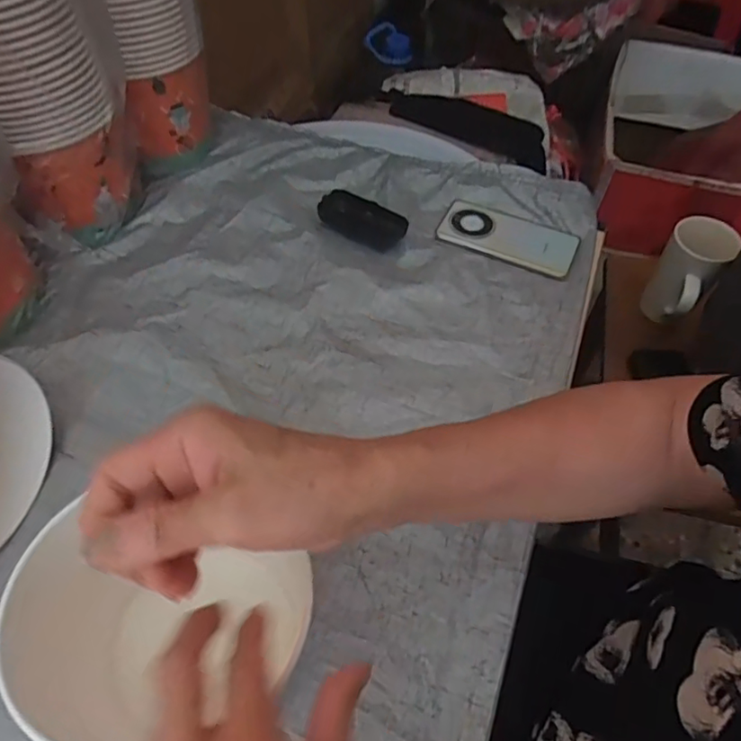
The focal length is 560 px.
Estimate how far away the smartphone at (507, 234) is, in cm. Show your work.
Edge pixels: (443, 216), (573, 259)
Physical size across the line of sight: about 16.5 cm
Size in pixels = sqrt((573 - 443)^2 + (259 - 216)^2) = 137 px
Distance from the camera = focal length * physical size / size in pixels = 560 * 16.5 / 137 = 67.4 cm
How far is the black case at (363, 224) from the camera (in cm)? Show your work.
Edge pixels: (319, 202), (402, 238)
Physical size across the line of sight: about 11.2 cm
Size in pixels = sqrt((402 - 319)^2 + (238 - 202)^2) = 90 px
Distance from the camera = focal length * physical size / size in pixels = 560 * 11.2 / 90 = 69.7 cm
